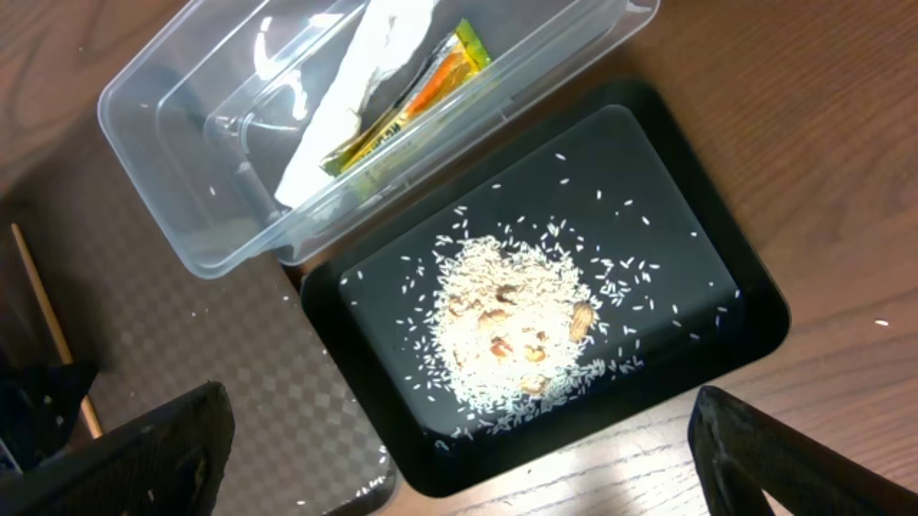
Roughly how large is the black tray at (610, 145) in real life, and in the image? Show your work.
Physical size ≈ 28.3 cm
Opposite edges: (367, 412), (719, 198)
Size in the image = sqrt((719 - 367)^2 + (412 - 198)^2) = 412 px
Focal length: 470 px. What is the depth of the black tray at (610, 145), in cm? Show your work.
Depth = focal length * physical size / size in the image = 470 * 28.3 / 412 = 32.3 cm
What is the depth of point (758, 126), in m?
0.283
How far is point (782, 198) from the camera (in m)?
0.285
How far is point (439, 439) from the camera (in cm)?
36.3
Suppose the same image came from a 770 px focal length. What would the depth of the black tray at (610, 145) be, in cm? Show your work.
Depth = focal length * physical size / size in the image = 770 * 28.3 / 412 = 52.9 cm
